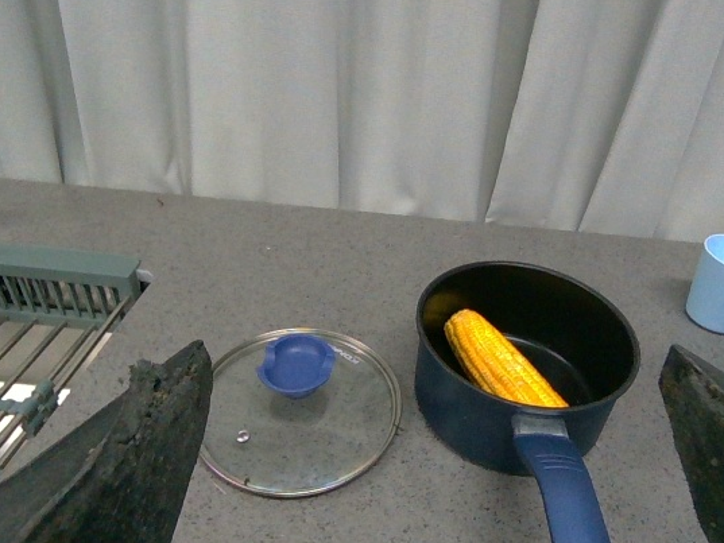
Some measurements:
the pot observed depth (millimetres): 361
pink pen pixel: no pink pen visible
